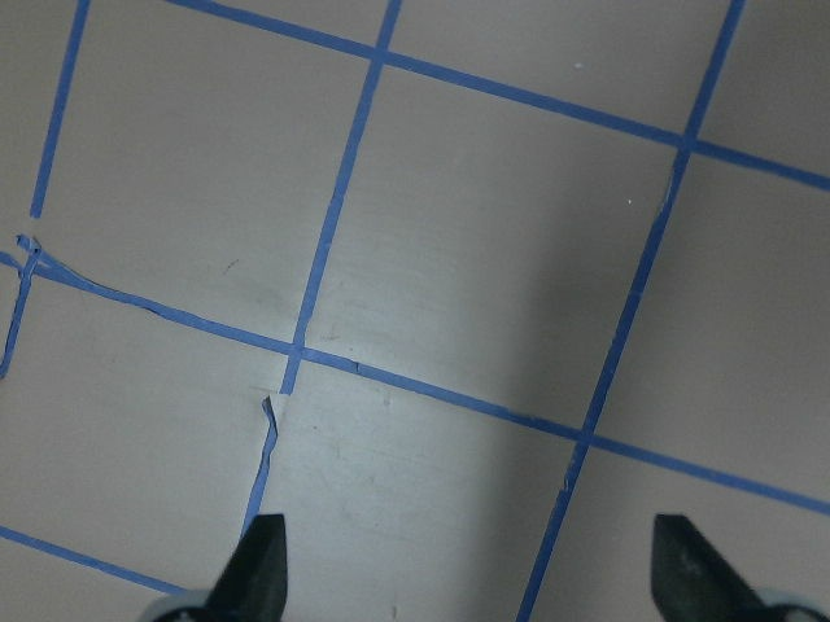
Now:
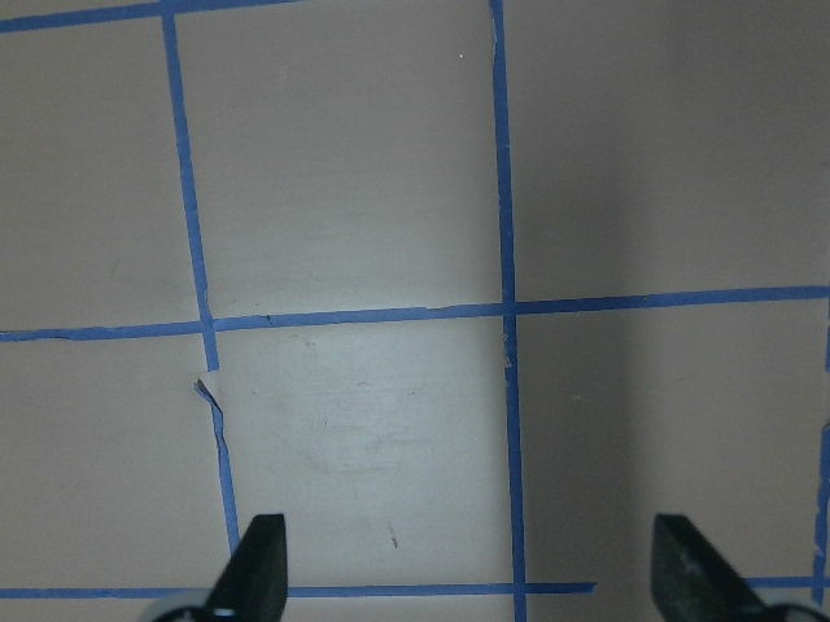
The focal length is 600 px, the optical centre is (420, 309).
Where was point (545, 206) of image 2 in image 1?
[651, 359]
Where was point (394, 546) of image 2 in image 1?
[391, 616]
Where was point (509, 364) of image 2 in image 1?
[565, 488]
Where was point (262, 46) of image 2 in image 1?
[451, 122]
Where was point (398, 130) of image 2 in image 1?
[546, 243]
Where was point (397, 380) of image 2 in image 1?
[455, 465]
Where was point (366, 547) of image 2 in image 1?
[363, 607]
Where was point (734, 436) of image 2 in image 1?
hidden
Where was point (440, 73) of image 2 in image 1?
[603, 207]
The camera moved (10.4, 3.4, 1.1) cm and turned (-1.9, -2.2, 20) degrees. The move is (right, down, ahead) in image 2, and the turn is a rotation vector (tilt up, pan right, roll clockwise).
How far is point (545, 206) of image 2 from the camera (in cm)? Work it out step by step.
Same point in image 1: (651, 359)
Lens distortion: small
With the camera's turn undone = (651, 359) rotated by (1.9, 2.2, -20) degrees = (677, 253)
Shift in x = 677 - 545 = 132 px
Pixels from centre = 677 - 420 = 257 px
Depth = (focal length * move right - pixels from centre * move ahead) / shift = (600 * 10.4 - 257 * 1.1) / 132 = (6240 - 282.7) / 132 = 5957.3 / 132 = 45.1 cm
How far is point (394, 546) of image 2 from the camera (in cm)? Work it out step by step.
Same point in image 1: (391, 616)
Lens distortion: small
With the camera's turn undone = (391, 616) rotated by (1.9, 2.2, -20) degrees = (516, 580)
Shift in x = 516 - 394 = 122 px
Pixels from centre = 516 - 420 = 96 px
Depth = (focal length * move right - pixels from centre * move ahead) / shift = (600 * 10.4 - 96 * 1.1) / 122 = (6240 - 105.6) / 122 = 6134.4 / 122 = 50.3 cm
